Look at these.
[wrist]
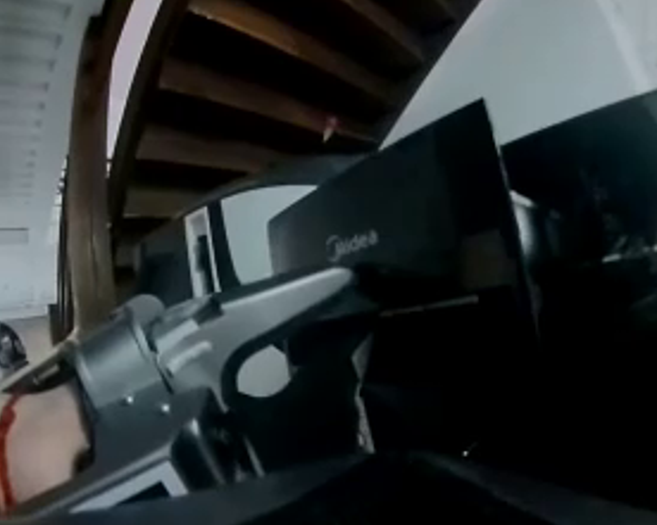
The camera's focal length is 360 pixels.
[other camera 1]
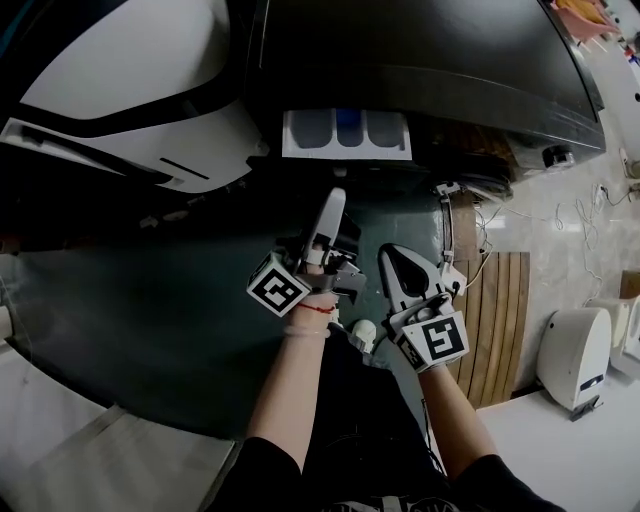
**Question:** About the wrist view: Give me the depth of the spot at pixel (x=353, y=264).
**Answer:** 22.4 cm

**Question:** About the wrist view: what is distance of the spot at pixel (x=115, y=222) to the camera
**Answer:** 145.3 cm

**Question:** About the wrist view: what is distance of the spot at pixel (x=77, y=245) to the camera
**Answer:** 134.0 cm

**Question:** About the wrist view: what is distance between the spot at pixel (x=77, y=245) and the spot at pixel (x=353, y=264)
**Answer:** 150.9 cm

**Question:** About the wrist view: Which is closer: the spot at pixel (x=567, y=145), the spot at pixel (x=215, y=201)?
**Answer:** the spot at pixel (x=567, y=145)

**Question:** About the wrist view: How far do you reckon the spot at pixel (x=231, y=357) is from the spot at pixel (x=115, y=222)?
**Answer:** 155.9 cm

